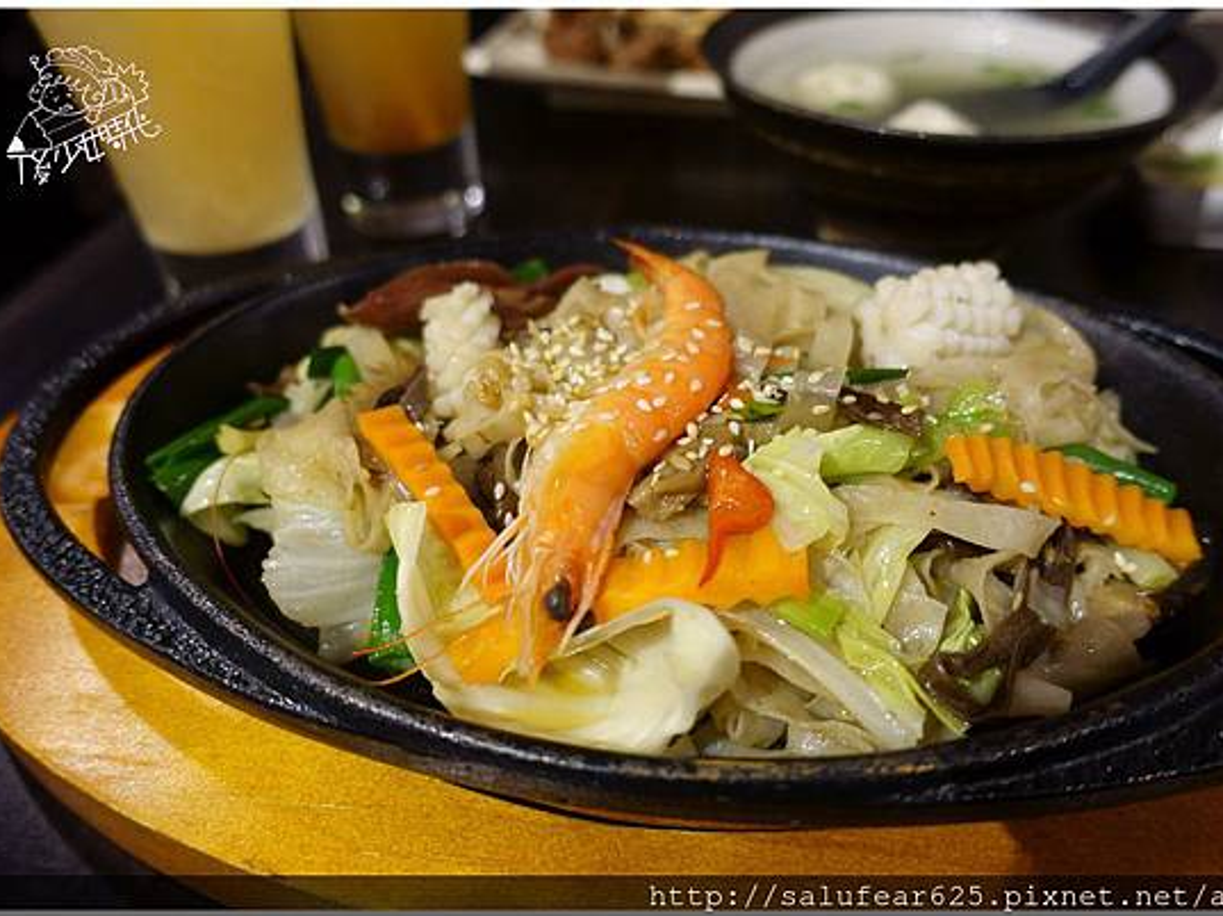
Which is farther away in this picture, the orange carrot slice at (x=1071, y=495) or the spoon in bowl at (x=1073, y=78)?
the spoon in bowl
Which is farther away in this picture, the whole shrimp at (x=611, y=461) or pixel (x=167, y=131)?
pixel (x=167, y=131)
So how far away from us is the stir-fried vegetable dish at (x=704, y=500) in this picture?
28.3 cm
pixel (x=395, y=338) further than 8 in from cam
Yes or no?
yes
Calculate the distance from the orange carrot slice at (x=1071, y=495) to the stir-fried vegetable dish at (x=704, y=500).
7.3 cm
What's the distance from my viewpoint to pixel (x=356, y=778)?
28.1 cm
